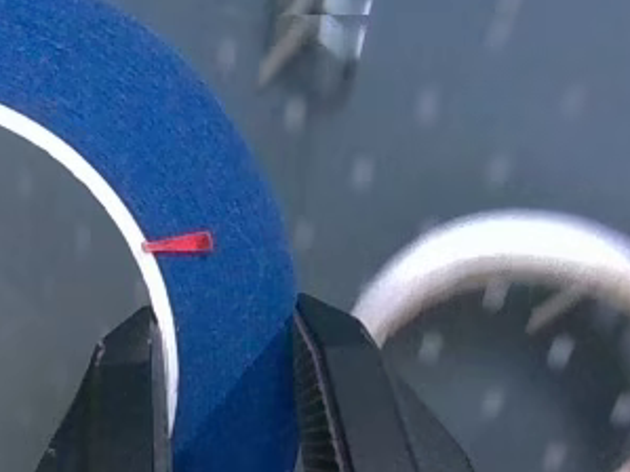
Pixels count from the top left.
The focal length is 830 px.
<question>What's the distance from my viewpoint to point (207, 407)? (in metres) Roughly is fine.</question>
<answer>about 0.12 metres</answer>
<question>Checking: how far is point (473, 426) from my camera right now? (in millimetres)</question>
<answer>about 277 millimetres</answer>
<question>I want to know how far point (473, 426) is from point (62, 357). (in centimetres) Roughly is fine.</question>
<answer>about 15 centimetres</answer>
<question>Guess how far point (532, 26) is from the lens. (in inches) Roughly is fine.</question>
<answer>about 9 inches</answer>
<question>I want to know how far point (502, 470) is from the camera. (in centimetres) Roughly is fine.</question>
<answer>about 28 centimetres</answer>
